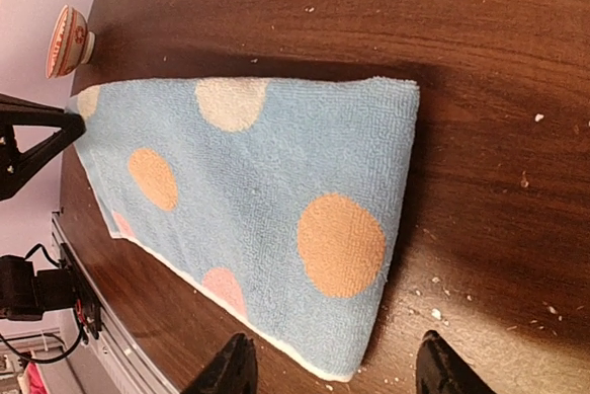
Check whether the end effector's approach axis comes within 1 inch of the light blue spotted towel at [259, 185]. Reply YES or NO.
NO.

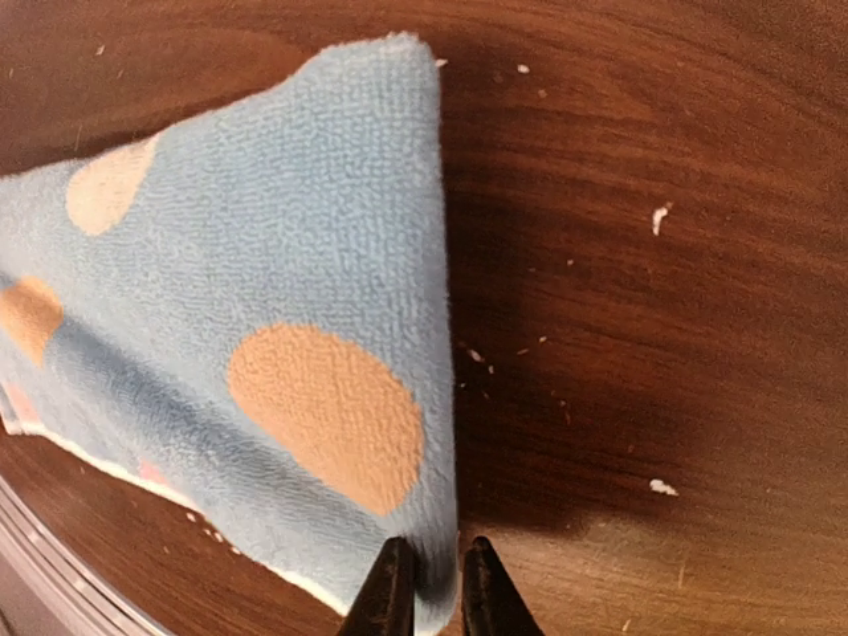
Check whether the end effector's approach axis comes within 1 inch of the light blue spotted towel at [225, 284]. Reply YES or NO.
NO.

